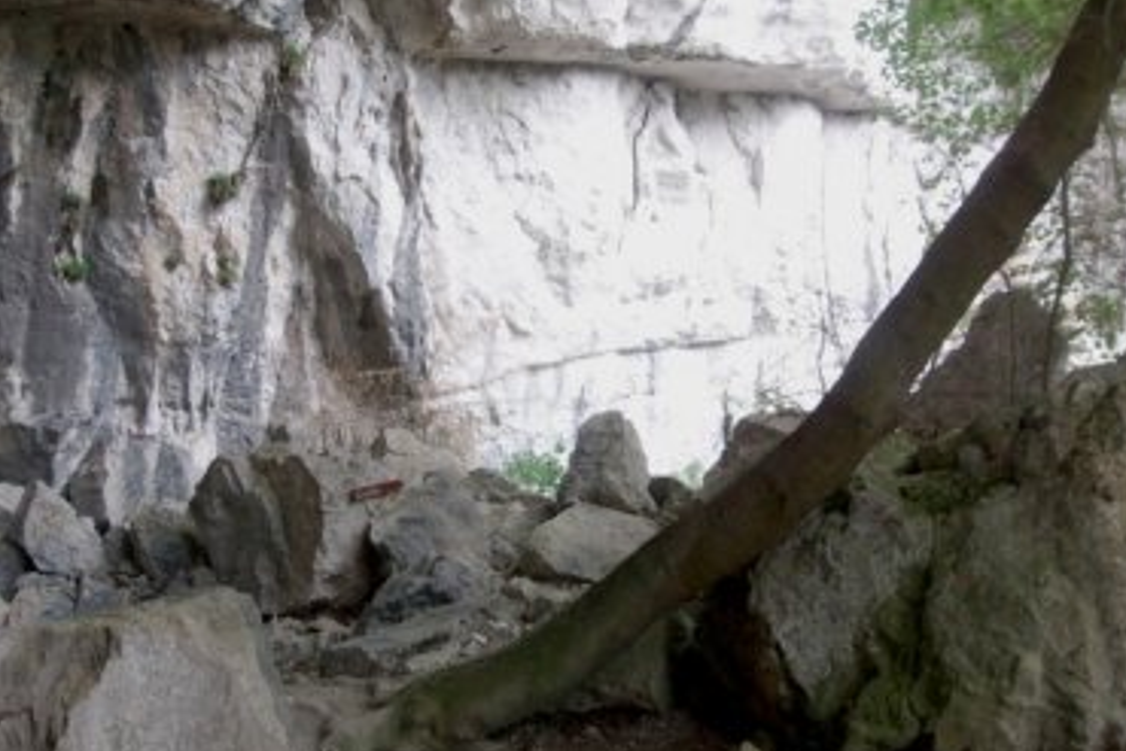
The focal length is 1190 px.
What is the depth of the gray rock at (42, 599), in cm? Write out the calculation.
Edges: (9, 602), (76, 602)
Real span ≈ 31.4 cm
Span in pixels = 76 - 9 = 67 px
Distance = focal length · real span / span in pixels = 1190 · 31.4 / 67 = 557.7 cm
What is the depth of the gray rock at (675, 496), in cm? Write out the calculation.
Edges: (649, 493), (697, 493)
Real span ≈ 24.3 cm
Span in pixels = 697 - 649 = 48 px
Distance = focal length · real span / span in pixels = 1190 · 24.3 / 48 = 602.4 cm
